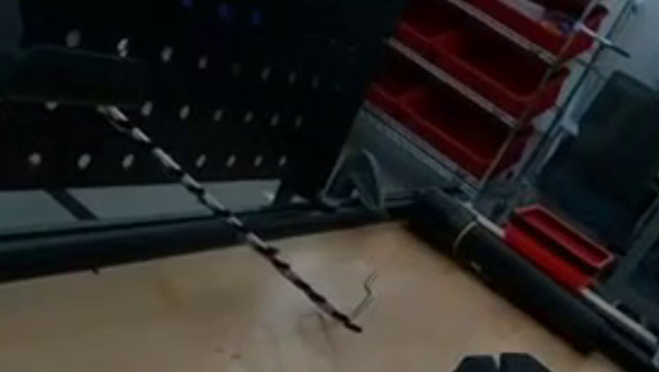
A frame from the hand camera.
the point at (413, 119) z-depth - 154 inches.
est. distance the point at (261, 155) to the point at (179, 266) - 4 inches.
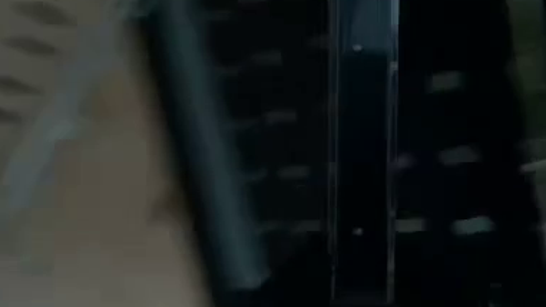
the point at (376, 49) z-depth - 3 inches.
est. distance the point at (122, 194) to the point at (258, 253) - 4 inches.
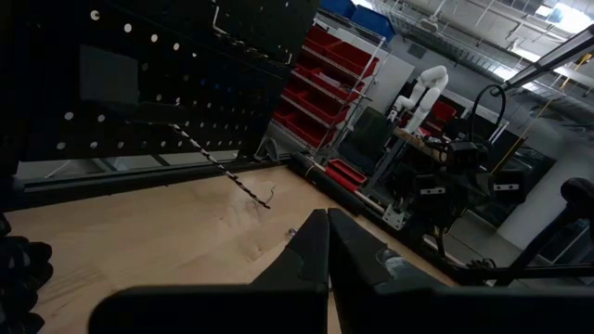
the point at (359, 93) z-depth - 146 inches.
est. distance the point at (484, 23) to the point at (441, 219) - 178 inches.
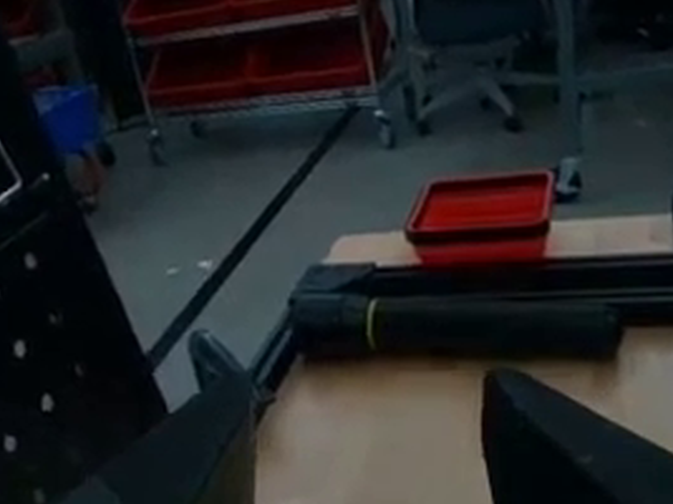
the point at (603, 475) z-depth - 3 inches.
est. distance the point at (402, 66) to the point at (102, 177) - 57 inches.
